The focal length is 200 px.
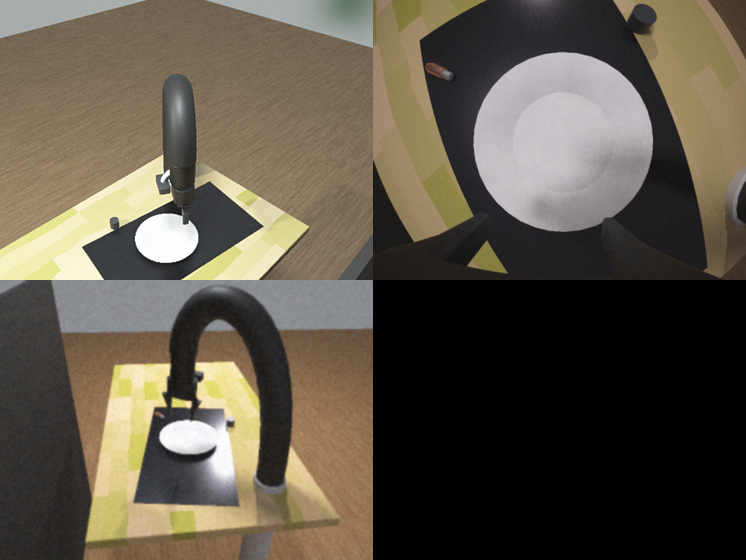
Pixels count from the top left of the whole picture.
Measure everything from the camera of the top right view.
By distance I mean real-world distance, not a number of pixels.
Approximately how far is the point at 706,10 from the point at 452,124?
0.403 meters

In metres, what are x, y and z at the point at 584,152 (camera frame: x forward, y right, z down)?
(0.210, 0.027, 0.014)

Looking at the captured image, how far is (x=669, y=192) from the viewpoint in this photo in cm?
21.2

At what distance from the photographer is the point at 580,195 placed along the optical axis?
0.208 metres

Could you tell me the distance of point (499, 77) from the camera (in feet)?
0.706

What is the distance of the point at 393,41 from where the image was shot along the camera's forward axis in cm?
22.1

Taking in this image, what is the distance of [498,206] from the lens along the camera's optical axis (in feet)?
0.716

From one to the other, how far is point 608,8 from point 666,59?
3.83 inches

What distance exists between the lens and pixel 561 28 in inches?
8.34

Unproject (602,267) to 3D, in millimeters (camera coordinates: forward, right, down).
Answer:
(216, 53, 164)

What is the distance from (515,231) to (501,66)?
0.196 meters

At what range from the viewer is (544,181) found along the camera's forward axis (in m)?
0.212

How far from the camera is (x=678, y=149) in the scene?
210 millimetres

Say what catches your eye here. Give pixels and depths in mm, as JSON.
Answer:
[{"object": "plug", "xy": [439, 72], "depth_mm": 204}, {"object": "plate", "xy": [563, 142], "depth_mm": 210}, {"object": "cylinder", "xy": [641, 19], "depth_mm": 182}]

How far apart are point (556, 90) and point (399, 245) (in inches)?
21.68
